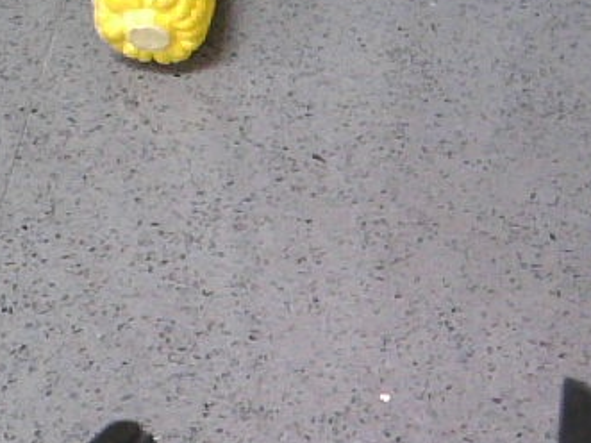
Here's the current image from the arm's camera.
### Determine whether the surface at (90, 102) or the surface at (577, 254) is closer to the camera. Answer in JSON.
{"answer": "surface at (577, 254)"}

### Relative to the surface at (482, 352), how far back does the surface at (99, 170) sit (centimetres)? Answer in JSON.
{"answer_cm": 5.7}

### Compute the norm of the vector from the surface at (90, 102) to the surface at (243, 381). I need it in centimetres. Answer in JSON.
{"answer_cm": 15.3}

### How far do you reckon the surface at (566, 149) is from the surface at (482, 352) (centimetres)? Answer in JSON.
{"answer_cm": 10.8}

### What's the range from the camera to the surface at (243, 381) (centimetres)? Answer in JSON.
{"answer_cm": 30.3}

### need distance the surface at (99, 170) to the surface at (152, 259)
I need it in centimetres. Answer in JSON.
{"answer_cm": 5.2}

